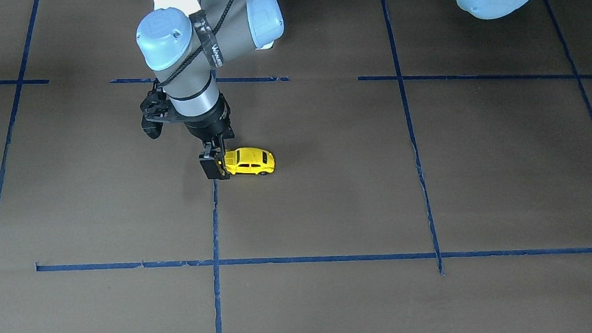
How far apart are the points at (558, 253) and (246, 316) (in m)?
0.588
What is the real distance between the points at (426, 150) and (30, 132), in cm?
78.3
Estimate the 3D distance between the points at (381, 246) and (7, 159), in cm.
71.6
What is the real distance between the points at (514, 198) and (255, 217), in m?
0.505
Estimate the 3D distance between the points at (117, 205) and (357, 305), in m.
0.464
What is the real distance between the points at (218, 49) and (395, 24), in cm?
60.5
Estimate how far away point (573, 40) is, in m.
1.080
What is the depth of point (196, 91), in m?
0.692
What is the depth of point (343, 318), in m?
0.805
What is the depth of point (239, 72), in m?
1.008
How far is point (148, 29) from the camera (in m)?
0.623
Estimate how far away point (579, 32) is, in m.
1.092
